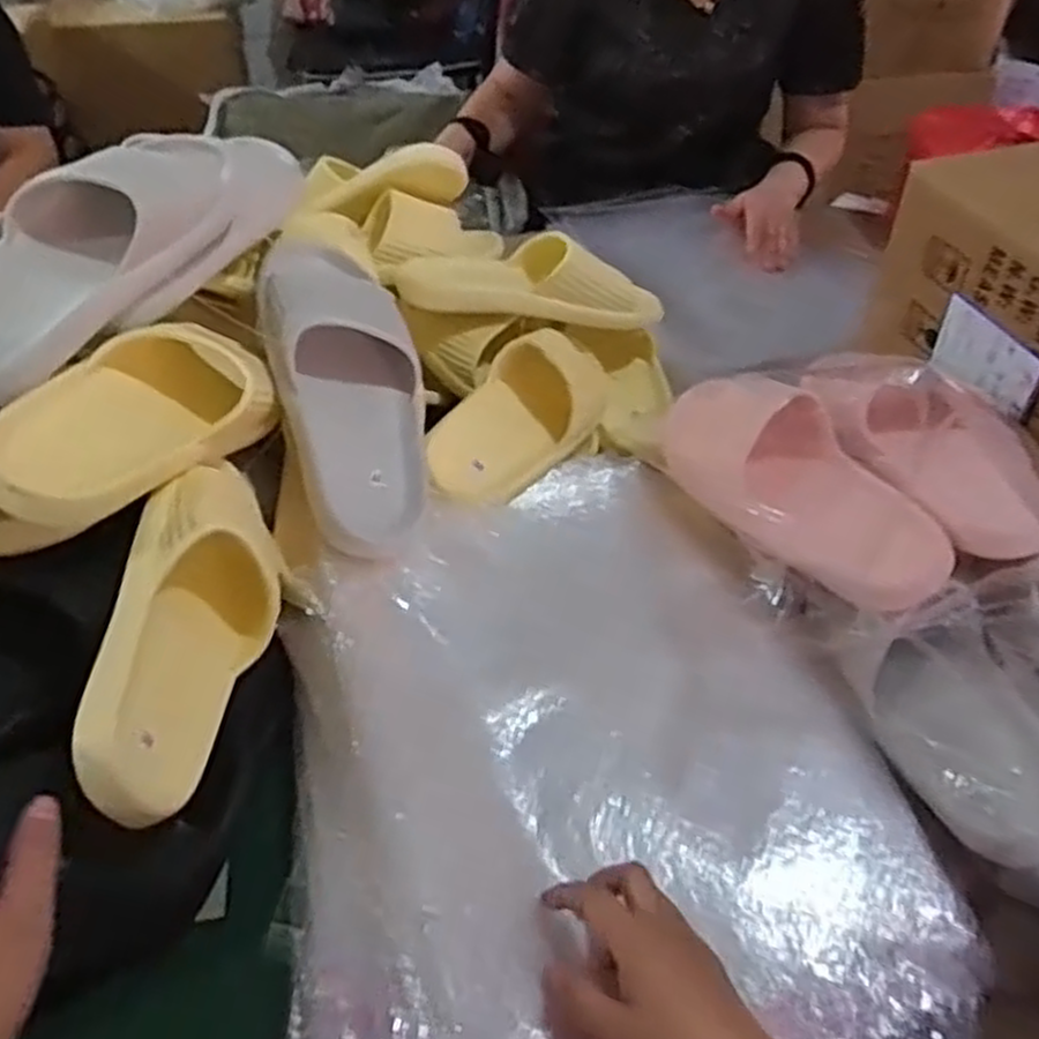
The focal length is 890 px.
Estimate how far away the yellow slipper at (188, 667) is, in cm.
54.5
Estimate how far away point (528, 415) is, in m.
0.716
